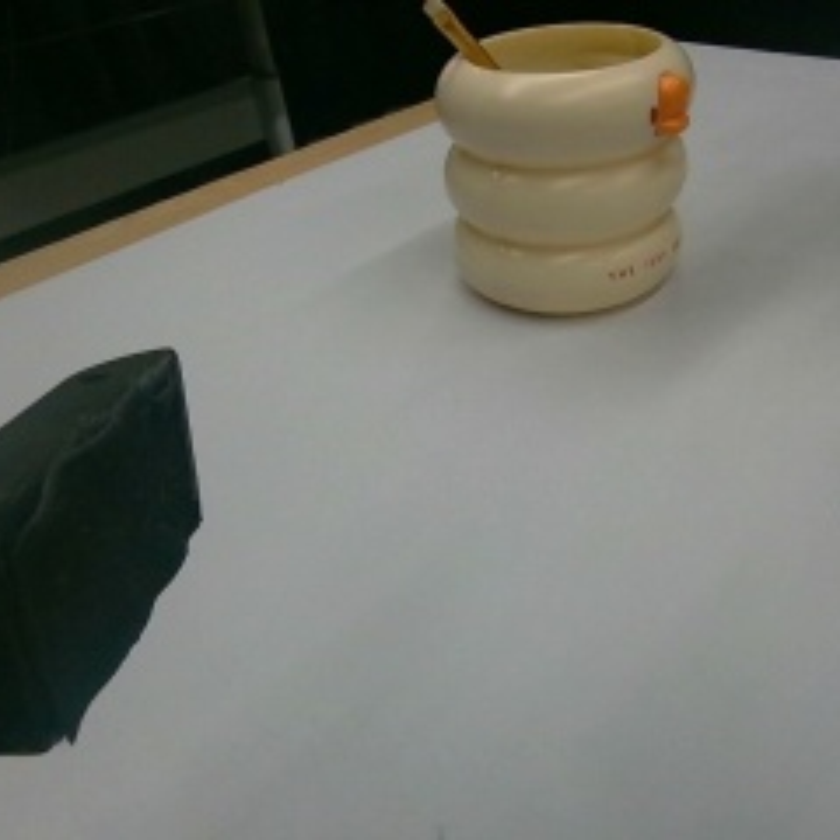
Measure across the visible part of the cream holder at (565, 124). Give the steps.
Physical span ~ 9.6 cm
Edges: (446, 169), (684, 169)
Span in pixels = 684 - 446 = 238 px
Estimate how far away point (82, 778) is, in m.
0.184
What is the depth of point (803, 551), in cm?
22.0
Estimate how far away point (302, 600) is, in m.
0.222
